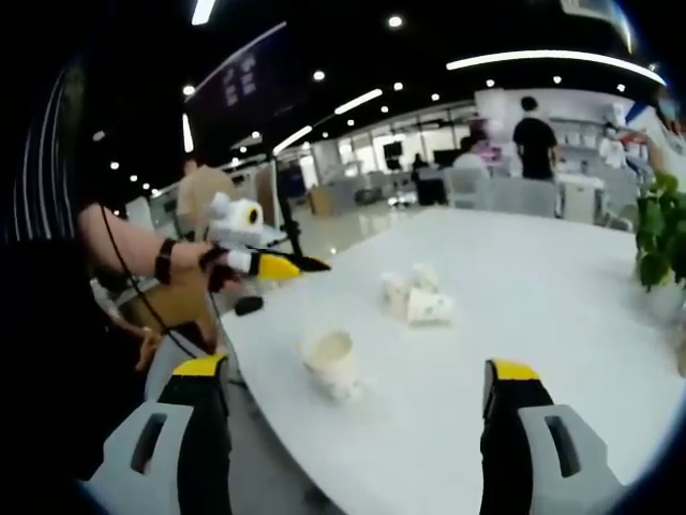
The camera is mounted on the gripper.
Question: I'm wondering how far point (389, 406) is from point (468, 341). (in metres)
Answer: It comes to 0.178 m.

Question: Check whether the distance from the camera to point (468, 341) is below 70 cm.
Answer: yes

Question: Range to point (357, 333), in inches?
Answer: 17.4 in from the camera.

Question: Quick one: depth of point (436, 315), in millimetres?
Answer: I'd say 393 mm.

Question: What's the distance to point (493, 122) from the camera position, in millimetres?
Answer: Depth: 2168 mm.

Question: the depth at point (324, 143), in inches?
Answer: 205.0 in, roughly.

